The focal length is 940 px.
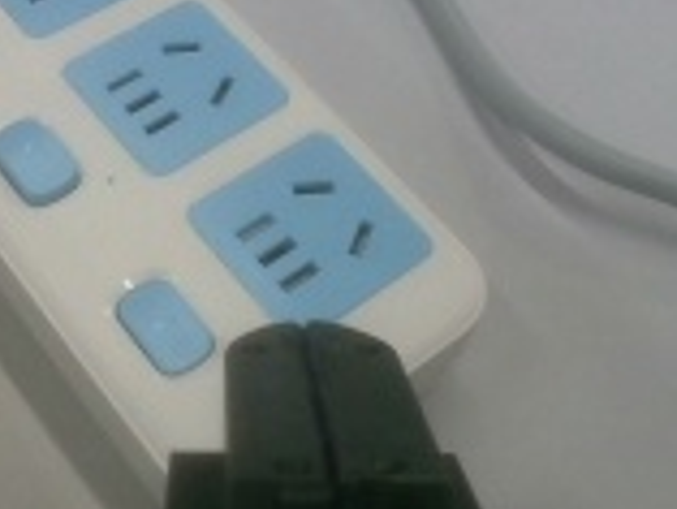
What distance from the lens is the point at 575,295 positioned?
8.35 inches

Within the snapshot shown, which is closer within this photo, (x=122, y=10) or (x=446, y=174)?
(x=122, y=10)

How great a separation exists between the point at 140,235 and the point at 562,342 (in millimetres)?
94

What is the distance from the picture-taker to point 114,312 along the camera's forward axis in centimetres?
16.1

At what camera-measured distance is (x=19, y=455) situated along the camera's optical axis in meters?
0.174

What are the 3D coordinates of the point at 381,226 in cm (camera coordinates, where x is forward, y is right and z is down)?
(17.8, 0.7, -0.5)

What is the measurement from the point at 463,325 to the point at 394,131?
0.071 metres

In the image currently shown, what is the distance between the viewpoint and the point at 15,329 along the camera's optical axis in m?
0.186

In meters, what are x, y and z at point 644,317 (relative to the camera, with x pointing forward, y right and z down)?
(0.212, 0.065, 0.014)

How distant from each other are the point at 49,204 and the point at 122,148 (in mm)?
18

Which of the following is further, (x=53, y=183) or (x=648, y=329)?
(x=648, y=329)

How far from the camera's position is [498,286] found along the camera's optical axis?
0.689 ft

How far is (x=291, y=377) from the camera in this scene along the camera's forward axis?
10.7 centimetres

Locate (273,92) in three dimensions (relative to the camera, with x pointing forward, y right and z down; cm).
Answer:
(19.0, -1.3, -3.2)

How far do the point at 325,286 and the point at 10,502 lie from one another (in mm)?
72

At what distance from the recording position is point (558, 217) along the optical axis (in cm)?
22.2

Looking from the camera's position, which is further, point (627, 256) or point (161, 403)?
point (627, 256)

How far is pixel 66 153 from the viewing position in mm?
173

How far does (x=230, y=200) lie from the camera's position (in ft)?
0.576

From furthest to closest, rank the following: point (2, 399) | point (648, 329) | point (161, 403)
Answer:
point (648, 329), point (2, 399), point (161, 403)

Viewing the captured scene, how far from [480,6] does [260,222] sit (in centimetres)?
10.8

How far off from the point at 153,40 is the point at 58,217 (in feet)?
0.149

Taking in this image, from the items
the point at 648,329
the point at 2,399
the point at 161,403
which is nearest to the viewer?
the point at 161,403
